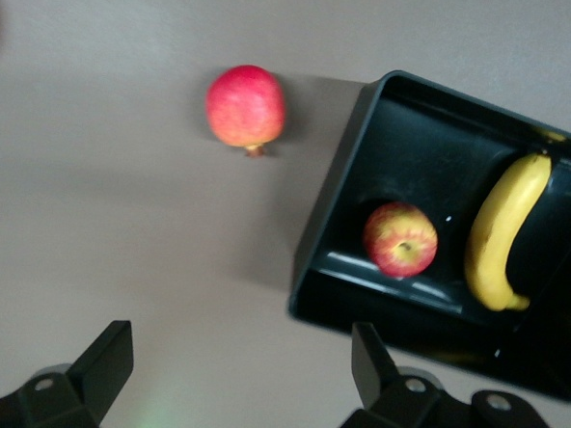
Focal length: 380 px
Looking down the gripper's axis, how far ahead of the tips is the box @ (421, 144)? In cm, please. Something like 25.1 centimetres.
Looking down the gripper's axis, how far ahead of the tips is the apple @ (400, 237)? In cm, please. Something like 20.5 centimetres.
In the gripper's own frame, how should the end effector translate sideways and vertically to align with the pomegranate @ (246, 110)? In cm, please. It's 0.7 centimetres to the left and 12.7 centimetres up.
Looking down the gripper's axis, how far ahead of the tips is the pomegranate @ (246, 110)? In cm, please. Something like 17.9 centimetres.
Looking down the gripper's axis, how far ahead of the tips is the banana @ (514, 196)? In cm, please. Something like 22.4 centimetres.
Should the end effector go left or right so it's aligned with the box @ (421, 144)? Right!
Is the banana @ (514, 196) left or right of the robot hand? I'd say right.
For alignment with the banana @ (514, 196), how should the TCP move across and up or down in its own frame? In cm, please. The alignment correction needed for the banana @ (514, 196) in the tool frame is 26.7 centimetres to the right and 4.8 centimetres up.
